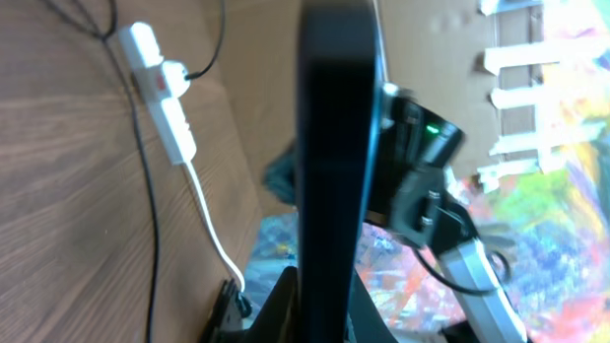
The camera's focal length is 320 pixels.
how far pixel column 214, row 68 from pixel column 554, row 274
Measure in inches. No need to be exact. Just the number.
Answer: 51
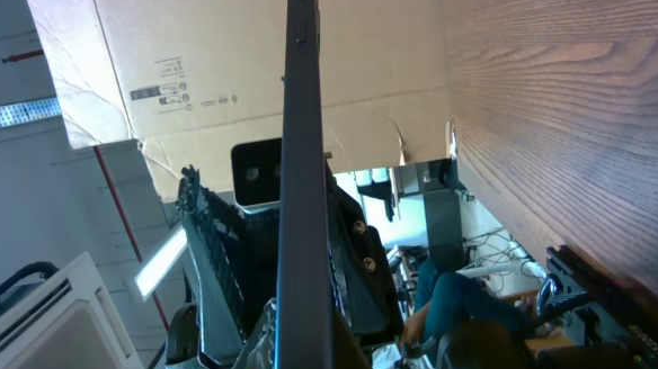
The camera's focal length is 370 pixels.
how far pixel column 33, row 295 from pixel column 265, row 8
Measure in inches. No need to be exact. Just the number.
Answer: 66
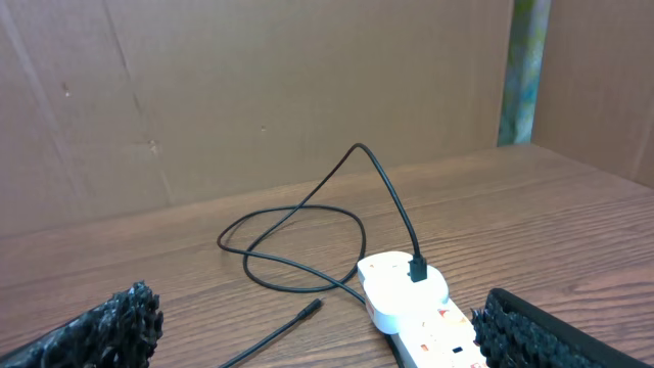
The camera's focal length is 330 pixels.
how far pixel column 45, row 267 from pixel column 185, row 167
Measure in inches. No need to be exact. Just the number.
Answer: 10
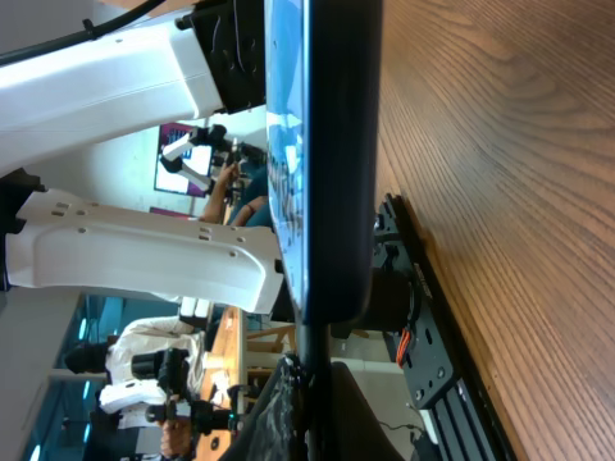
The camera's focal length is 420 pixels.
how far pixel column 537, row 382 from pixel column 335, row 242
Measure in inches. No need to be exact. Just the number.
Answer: 12
